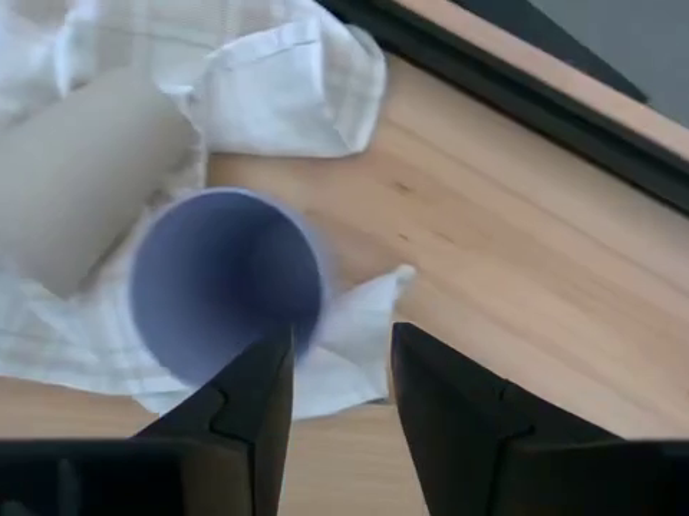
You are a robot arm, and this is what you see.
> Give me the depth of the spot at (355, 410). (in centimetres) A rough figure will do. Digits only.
25
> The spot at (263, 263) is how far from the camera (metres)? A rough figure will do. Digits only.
0.28
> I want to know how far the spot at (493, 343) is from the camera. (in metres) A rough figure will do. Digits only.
0.29
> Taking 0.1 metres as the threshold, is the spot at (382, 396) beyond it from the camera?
Yes.
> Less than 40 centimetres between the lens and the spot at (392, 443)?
Yes.
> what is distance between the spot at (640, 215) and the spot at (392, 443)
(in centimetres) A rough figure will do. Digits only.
19
